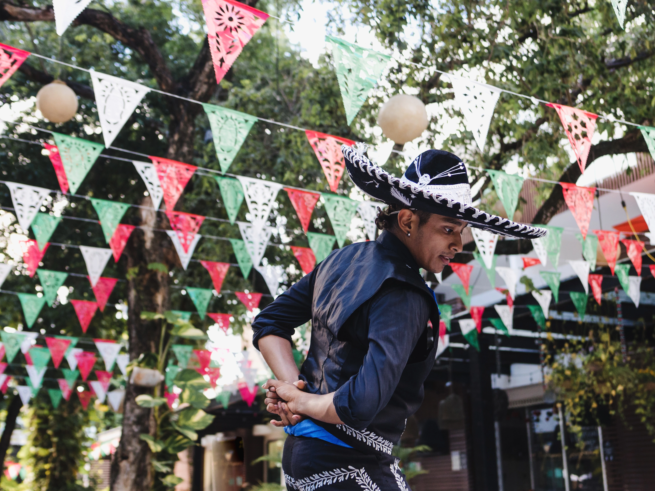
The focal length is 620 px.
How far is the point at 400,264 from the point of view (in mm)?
1464

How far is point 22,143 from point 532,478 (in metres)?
10.6

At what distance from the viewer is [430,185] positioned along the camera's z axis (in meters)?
1.53

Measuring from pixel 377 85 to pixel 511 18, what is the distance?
6.54 ft

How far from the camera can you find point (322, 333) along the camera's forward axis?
5.27 ft

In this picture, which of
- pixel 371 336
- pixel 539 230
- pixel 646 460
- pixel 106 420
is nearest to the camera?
pixel 371 336

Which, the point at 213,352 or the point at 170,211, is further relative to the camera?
the point at 213,352

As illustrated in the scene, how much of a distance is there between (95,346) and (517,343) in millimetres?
8477

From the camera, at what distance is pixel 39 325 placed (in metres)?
11.4

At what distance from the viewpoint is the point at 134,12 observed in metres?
10.0

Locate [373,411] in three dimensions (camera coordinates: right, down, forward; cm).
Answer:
(9, 34, 126)

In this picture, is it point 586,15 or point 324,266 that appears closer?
point 324,266

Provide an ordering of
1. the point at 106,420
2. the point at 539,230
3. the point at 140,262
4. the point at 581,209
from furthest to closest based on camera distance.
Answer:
the point at 106,420, the point at 140,262, the point at 581,209, the point at 539,230

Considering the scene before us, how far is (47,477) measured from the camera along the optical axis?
14.4 meters

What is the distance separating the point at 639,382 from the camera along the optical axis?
27.9ft

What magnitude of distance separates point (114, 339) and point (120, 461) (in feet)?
25.2

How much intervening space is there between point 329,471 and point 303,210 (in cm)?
496

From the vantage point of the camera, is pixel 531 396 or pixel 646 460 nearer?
pixel 646 460

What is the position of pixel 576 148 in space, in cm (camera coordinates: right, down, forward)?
(186, -73, 467)

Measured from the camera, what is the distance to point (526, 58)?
6231 mm

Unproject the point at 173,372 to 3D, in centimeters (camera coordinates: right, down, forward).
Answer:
(-220, 182, 888)

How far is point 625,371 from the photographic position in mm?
8337

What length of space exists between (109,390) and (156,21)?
28.7 ft
